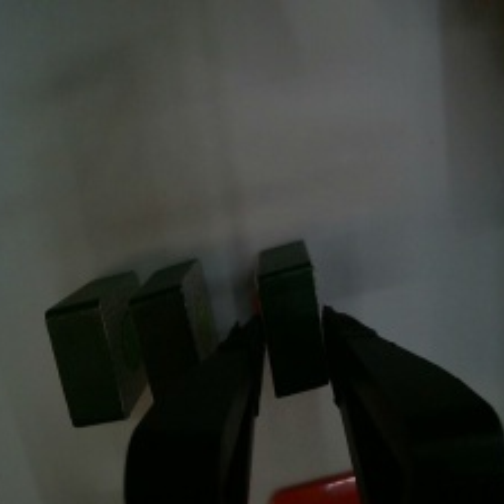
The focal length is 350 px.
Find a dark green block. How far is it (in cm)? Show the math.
Position in the image: (284, 280)
Endpoints: (263, 323), (319, 314)
Apparent size = sqrt((319 - 263)^2 + (323 - 314)^2) = 57 px
True size: about 2.1 cm
Distance = focal length * true size / apparent size = 350 * 2.1 / 57 = 12.9 cm
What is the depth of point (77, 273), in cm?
16.5
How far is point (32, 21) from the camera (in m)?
0.144
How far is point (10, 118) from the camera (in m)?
0.151
